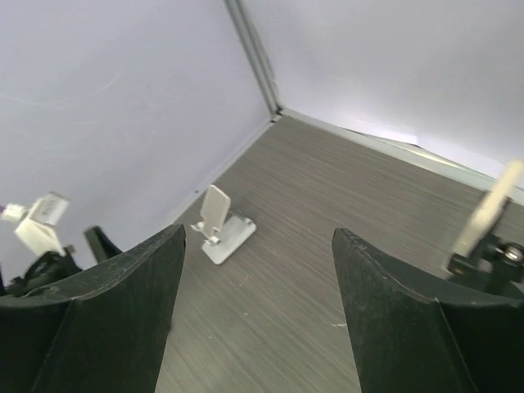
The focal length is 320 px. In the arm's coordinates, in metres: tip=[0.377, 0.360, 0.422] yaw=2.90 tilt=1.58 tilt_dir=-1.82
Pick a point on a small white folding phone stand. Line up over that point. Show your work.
Small white folding phone stand: at (215, 227)
Going straight down, the gripper lands at: (353, 388)
Error right in the image ≈ -0.193 m
Error up in the image ≈ 0.253 m
Image right, in the arm's axes = (cos(yaw), sin(yaw)) = (cos(2.90), sin(2.90)) = (-0.971, 0.239)
Image up, in the arm's axes = (-sin(yaw), cos(yaw)) = (-0.239, -0.971)
Move = error right * image right + error up * image up = -0.193 * (-0.971, 0.239) + 0.253 * (-0.239, -0.971) = (0.127, -0.292) m
New position = tip + move = (0.377, 0.360) + (0.127, -0.292) = (0.504, 0.068) m
Distance to move = sqrt(0.127^2 + (-0.292)^2) = 0.318 m
Lined up already (within 0.02 m)? 0.318 >= 0.02, so no
